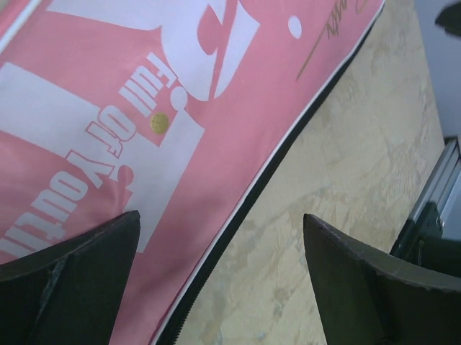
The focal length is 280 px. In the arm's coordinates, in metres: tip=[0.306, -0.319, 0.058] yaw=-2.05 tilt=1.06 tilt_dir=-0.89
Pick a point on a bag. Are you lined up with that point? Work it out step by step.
Bag: at (159, 108)
Going straight down, the gripper lands at: (189, 217)
Gap right in the image ≈ -0.026 m
Gap up in the image ≈ 0.061 m
Image right, in the arm's axes = (cos(yaw), sin(yaw)) = (cos(-2.05), sin(-2.05)) = (-0.461, -0.887)
Image up, in the arm's axes = (-sin(yaw), cos(yaw)) = (0.887, -0.461)
Move = gap right × image right + gap up × image up = -0.026 × (-0.461, -0.887) + 0.061 × (0.887, -0.461) = (0.066, -0.005) m
Target = tip + move = (0.306, -0.319) + (0.066, -0.005) = (0.372, -0.324) m
Length of the move = √(0.066² + (-0.005)²) = 0.066 m
Lined up (within 0.02 m)? 0.066 ≥ 0.02, so no
